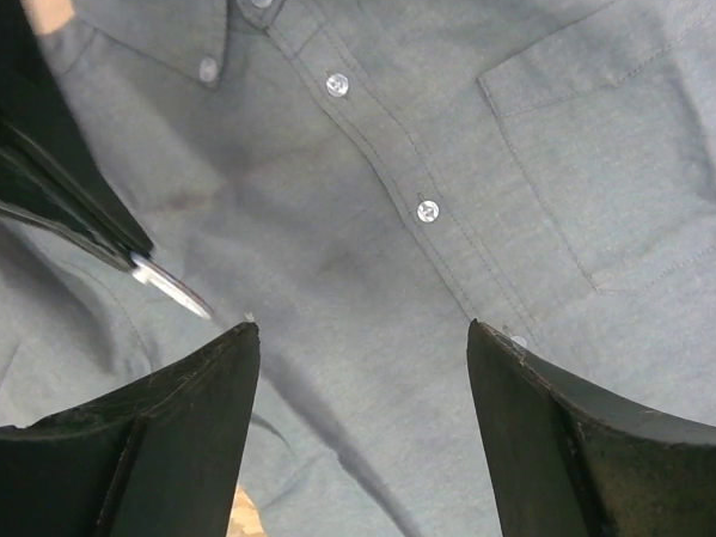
Which is at a greater distance from the camera, pixel 525,445 or pixel 634,193?
1: pixel 634,193 2: pixel 525,445
1
Distance of pixel 537,400 relative to pixel 655,203?
1: 0.329 meters 2: 0.215 meters 3: 0.502 meters
2
Guess how far pixel 299,414 is from the lens.
1: 0.280 meters 2: 0.544 meters
1
Give me the direct distance from pixel 490,486 to pixel 525,445.
1: 0.140 meters 2: 0.211 meters
2
Is pixel 537,400 or pixel 73,55 the nearer one?
1: pixel 537,400 2: pixel 73,55
1
What distance is pixel 655,203 from the camera at?
1: 0.114 meters 2: 0.024 meters 3: 0.250 meters 4: 0.052 meters
3
For the log: distance between pixel 299,414 and pixel 634,193?
1: 0.122 meters 2: 0.226 meters
2
